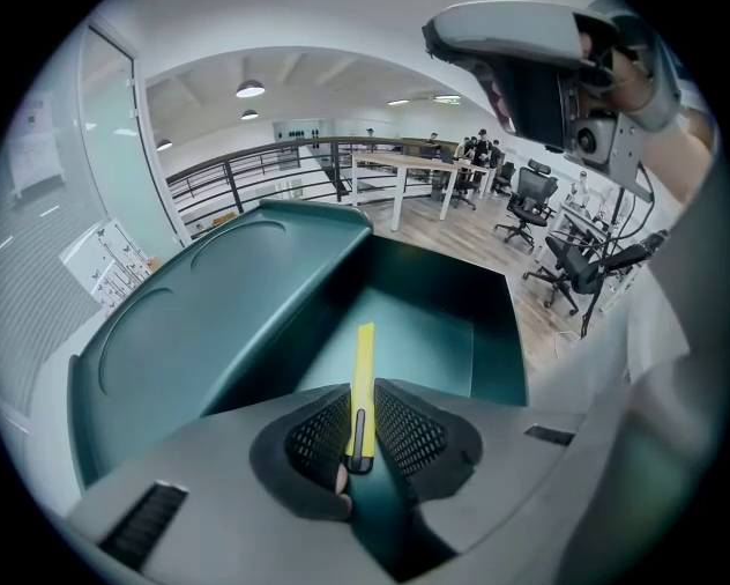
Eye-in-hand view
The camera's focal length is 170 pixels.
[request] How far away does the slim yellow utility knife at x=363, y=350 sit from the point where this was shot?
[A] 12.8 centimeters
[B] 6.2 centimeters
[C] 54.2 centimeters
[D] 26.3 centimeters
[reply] A
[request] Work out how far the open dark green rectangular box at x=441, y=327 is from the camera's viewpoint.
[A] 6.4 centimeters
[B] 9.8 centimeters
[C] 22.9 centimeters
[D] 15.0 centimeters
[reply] D
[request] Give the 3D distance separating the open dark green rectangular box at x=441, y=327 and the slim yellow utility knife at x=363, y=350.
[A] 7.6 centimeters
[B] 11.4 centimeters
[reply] A
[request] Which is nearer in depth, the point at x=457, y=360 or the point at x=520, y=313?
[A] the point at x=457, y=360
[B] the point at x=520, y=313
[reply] A
